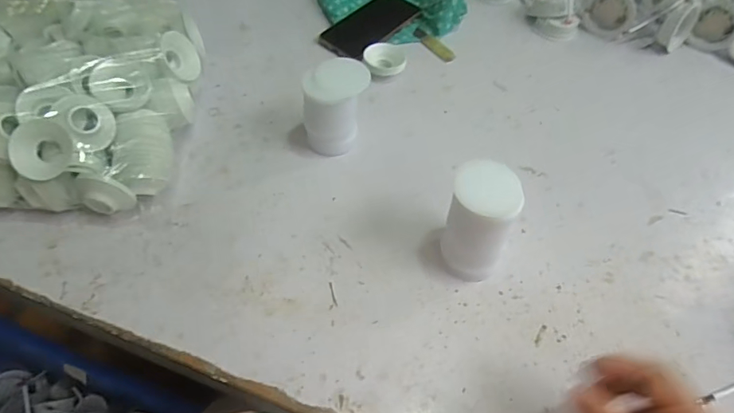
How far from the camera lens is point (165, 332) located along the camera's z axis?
41.8 cm

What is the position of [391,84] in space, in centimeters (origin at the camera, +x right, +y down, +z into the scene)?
(3.3, -16.5, 63.3)

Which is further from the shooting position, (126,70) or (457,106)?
(457,106)

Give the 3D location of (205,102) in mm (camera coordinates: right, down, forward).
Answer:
(-205, -132, 593)

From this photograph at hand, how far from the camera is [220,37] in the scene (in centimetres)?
68.4

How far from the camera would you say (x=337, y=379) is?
1.312 ft

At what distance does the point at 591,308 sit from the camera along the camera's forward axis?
450 mm

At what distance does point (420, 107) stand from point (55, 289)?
17.81 inches

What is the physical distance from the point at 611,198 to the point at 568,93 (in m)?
0.177

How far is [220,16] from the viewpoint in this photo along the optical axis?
0.719 metres

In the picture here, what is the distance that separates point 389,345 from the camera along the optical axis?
1.374 ft

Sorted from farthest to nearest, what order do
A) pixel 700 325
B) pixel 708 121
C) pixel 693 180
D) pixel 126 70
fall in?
pixel 708 121
pixel 693 180
pixel 126 70
pixel 700 325

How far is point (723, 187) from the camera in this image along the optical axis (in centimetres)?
55.5

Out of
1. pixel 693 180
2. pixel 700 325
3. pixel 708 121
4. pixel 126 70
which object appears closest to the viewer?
pixel 700 325

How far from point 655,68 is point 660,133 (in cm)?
15.7

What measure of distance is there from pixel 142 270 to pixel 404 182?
0.287 m

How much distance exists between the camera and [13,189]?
0.456 meters

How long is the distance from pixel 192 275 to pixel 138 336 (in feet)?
0.229

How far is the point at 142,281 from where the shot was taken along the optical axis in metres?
0.446

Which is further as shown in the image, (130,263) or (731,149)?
(731,149)

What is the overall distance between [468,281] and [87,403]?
0.759 m

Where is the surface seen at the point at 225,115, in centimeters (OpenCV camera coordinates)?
(-17.7, -11.4, 58.1)

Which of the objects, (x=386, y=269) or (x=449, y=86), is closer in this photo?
(x=386, y=269)
